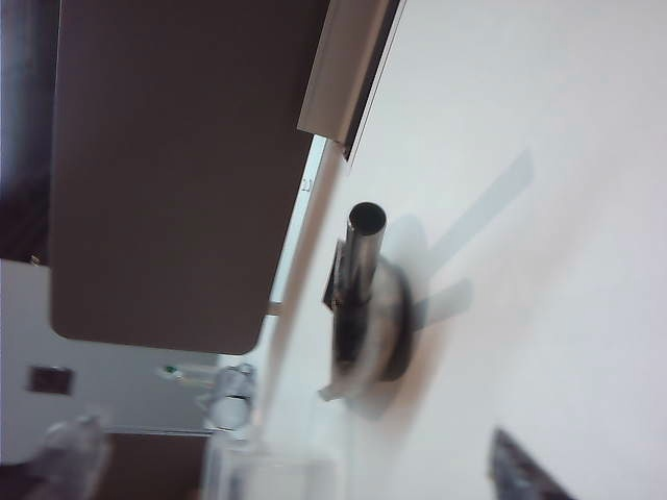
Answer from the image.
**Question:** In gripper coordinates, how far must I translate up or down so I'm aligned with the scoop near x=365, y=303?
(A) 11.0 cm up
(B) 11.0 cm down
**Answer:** (B)

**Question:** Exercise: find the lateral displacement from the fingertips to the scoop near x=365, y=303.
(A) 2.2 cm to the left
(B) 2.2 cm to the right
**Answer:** (B)

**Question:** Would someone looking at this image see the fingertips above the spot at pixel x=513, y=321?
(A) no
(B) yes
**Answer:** (A)

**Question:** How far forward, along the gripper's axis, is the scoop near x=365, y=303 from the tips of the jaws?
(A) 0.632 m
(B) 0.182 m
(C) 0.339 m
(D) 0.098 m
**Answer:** (B)

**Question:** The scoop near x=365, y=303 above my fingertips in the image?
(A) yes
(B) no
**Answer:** (A)

